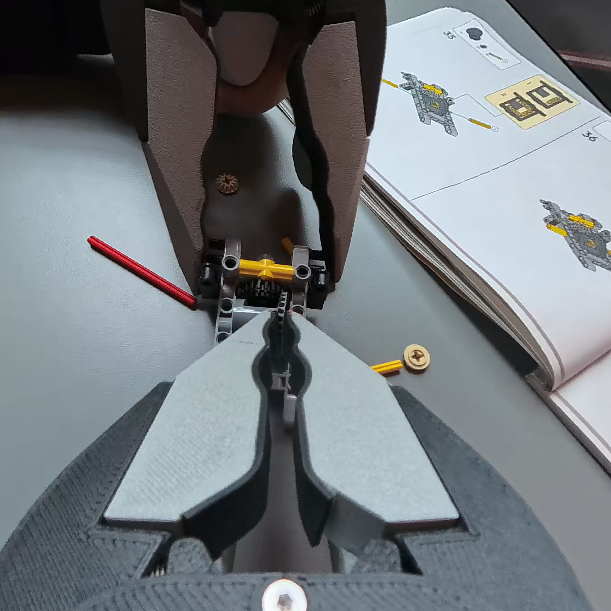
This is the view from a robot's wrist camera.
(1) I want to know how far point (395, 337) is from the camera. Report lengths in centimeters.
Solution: around 18.6 centimeters
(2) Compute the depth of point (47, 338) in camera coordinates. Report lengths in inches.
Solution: around 6.2 inches
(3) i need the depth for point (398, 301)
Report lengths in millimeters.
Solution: around 197 millimeters
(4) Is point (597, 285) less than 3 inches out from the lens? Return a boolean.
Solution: false
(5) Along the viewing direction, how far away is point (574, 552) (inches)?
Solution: around 5.9 inches
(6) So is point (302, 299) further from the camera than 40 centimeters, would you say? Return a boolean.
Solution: false
